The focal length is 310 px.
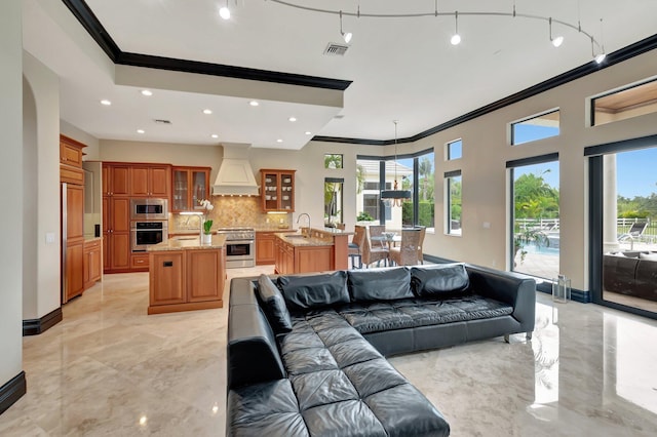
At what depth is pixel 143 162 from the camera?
7.24 m

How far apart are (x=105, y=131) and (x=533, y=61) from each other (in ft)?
26.1

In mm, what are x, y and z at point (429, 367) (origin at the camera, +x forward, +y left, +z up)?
(2811, -917, -1354)

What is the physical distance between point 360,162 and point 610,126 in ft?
19.9

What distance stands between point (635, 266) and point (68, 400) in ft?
21.6

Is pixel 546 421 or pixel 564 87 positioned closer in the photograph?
pixel 546 421

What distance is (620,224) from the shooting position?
4449 mm

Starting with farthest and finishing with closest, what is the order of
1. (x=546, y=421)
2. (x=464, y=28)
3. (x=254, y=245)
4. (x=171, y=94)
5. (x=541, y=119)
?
(x=254, y=245) > (x=541, y=119) > (x=171, y=94) > (x=464, y=28) > (x=546, y=421)

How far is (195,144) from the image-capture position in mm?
7793

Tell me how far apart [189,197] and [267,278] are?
5543mm

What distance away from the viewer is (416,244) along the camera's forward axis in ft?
20.6

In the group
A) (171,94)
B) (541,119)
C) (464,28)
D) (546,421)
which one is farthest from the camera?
(541,119)

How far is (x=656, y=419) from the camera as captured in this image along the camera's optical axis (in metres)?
2.12

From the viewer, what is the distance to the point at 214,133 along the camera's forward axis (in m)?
6.77

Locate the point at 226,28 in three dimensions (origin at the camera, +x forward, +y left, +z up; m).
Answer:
(3.46, 1.14, 2.13)

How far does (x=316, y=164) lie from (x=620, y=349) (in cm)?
718

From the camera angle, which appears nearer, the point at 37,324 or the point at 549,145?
the point at 37,324

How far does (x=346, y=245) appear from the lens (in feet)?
17.0

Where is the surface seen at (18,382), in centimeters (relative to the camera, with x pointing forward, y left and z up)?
(239, 239, -126)

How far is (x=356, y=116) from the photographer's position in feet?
22.7

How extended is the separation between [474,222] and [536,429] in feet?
17.5

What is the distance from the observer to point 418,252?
21.1 ft
